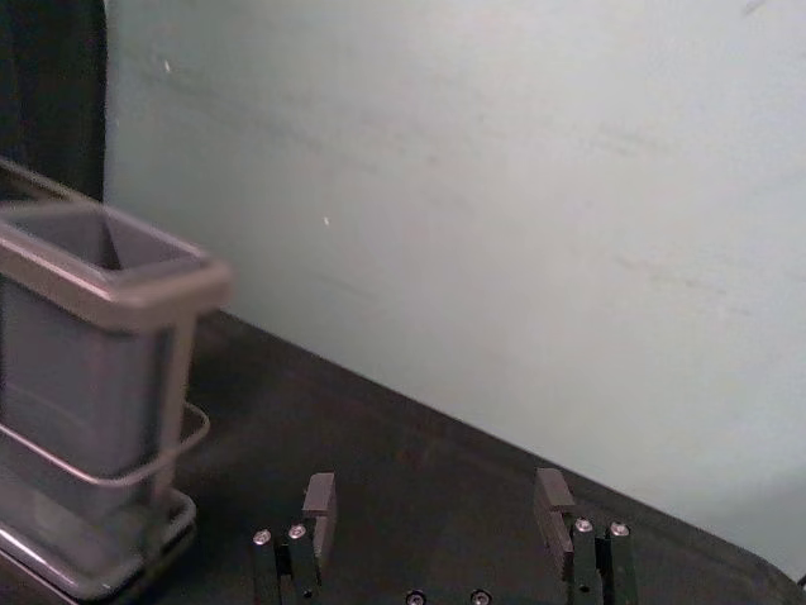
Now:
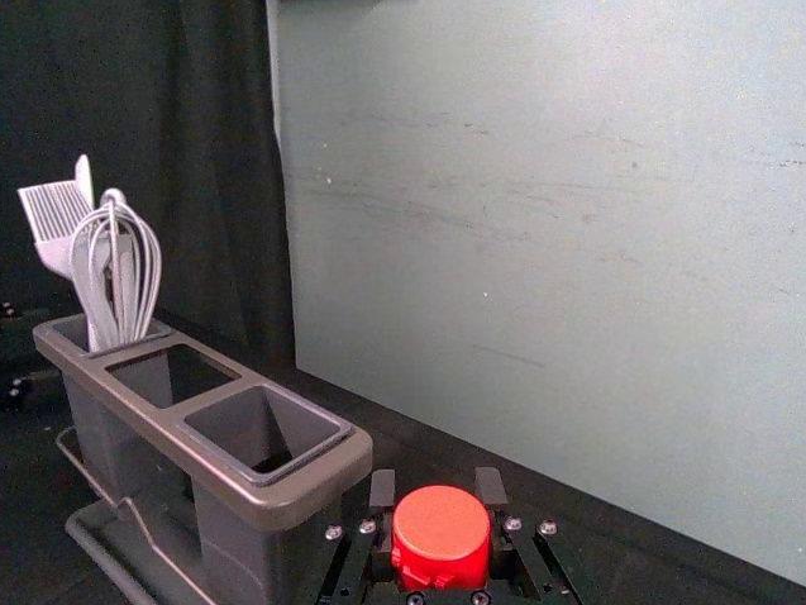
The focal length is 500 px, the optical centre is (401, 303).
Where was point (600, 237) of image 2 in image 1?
[441, 181]
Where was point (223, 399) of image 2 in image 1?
[50, 211]
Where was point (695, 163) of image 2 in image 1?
[529, 128]
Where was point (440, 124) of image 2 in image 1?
[305, 34]
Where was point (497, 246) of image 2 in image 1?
[345, 173]
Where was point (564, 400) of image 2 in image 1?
[386, 331]
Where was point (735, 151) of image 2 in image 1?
[561, 124]
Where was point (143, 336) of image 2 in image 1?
out of view
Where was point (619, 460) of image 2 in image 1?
[426, 388]
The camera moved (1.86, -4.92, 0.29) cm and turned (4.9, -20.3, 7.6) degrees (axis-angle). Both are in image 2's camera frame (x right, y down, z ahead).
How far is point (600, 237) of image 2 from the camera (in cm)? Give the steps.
Same point in image 1: (441, 181)
Lens distortion: small
With the camera's turn undone = (441, 181) rotated by (-4.9, 20.3, -7.6) degrees = (614, 200)
Disparity in y = 200 - 237 = -37 px
Pixels from centre = 200 - 303 = -103 px
Depth = (focal length * move down - pixels from centre * move ahead) / disparity = (500 * (-4.92) - (-103) * 0.29) / (-37) = (-2460 - (-29.87)) / (-37) = -2430.13 / (-37) = 65.7 cm
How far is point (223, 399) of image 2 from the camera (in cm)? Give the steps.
Same point in image 1: (50, 211)
Lens distortion: small
With the camera's turn undone = (50, 211) rotated by (-4.9, 20.3, -7.6) degrees = (266, 295)
Disparity in y = 295 - 399 = -104 px
Pixels from centre = 295 - 303 = -8 px
Depth = (focal length * move down - pixels from centre * move ahead) / disparity = (500 * (-4.92) - (-8) * 0.29) / (-104) = (-2460 - (-2.32)) / (-104) = -2457.68 / (-104) = 23.6 cm
